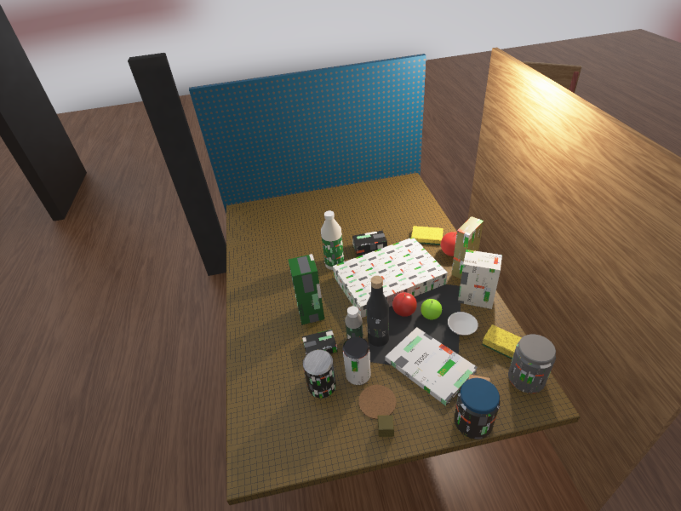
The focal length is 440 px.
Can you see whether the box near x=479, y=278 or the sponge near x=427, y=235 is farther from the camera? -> The sponge.
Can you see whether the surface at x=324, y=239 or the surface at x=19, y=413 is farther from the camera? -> The surface at x=19, y=413.
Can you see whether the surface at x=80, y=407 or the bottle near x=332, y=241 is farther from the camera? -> The surface at x=80, y=407.
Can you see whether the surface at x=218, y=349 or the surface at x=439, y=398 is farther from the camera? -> The surface at x=218, y=349.
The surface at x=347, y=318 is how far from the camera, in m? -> 1.19 m.
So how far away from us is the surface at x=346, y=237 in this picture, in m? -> 1.61 m.
